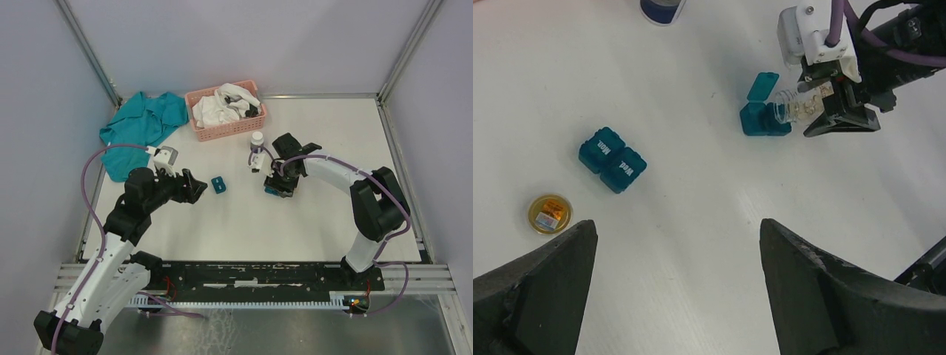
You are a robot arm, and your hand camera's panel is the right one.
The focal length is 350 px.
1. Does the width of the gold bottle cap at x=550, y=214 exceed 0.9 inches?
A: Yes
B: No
A
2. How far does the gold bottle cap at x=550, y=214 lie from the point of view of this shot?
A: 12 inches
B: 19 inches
A
